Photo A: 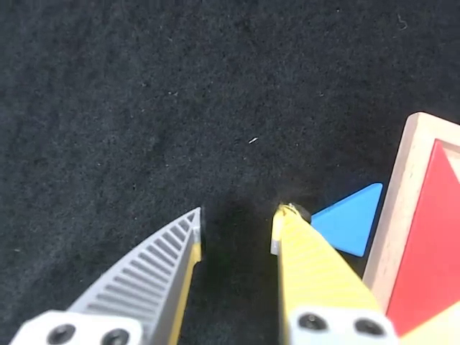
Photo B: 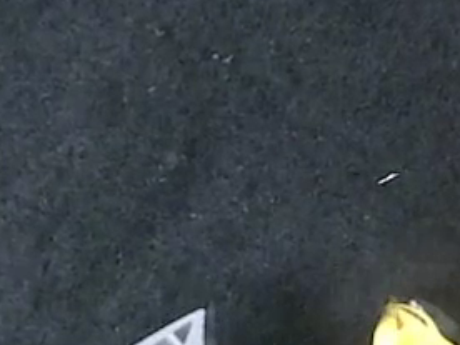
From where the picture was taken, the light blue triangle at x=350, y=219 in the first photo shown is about 14 cm away.
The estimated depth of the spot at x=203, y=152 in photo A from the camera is 14 cm.
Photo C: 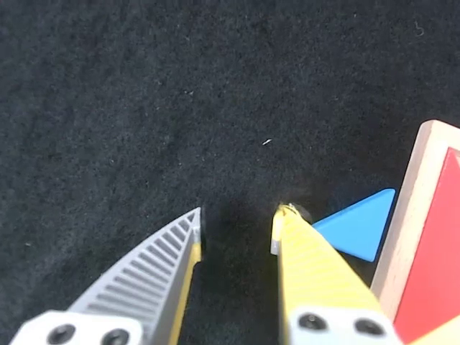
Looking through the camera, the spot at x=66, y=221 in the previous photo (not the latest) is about 15 cm away.
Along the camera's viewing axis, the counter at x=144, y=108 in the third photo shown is 14 cm out.
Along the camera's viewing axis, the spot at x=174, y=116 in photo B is 15 cm out.
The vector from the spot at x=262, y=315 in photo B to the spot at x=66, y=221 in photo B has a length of 4 cm.
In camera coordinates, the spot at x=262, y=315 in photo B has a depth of 15 cm.
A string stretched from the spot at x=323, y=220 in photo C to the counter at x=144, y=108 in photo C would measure 9 cm.
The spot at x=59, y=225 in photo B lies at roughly 15 cm from the camera.
